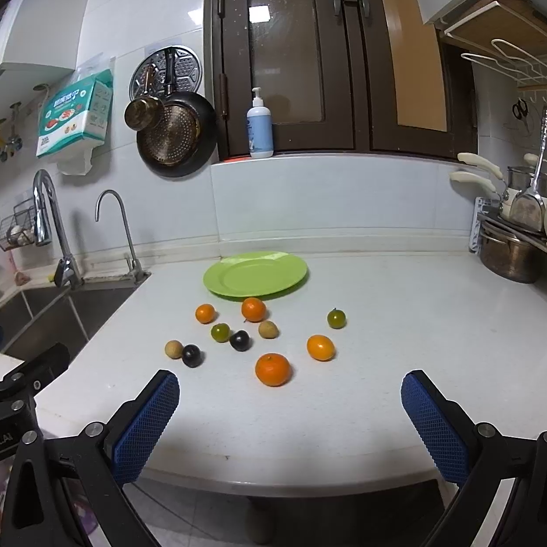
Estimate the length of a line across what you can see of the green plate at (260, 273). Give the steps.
Real size ≈ 21.8 cm
Opposite edges: (203, 277), (307, 271)
Apparent size = √((307 − 203)² + (277 − 271)²) = 104 px
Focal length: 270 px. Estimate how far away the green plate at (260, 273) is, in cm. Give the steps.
Depth = focal length × real size / apparent size = 270 × 21.8 / 104 = 56.6 cm
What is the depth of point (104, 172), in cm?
58.7
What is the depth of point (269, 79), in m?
0.557
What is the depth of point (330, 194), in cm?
62.9
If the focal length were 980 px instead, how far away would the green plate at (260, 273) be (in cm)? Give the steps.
Depth = focal length × real size / apparent size = 980 × 21.8 / 104 = 205.4 cm
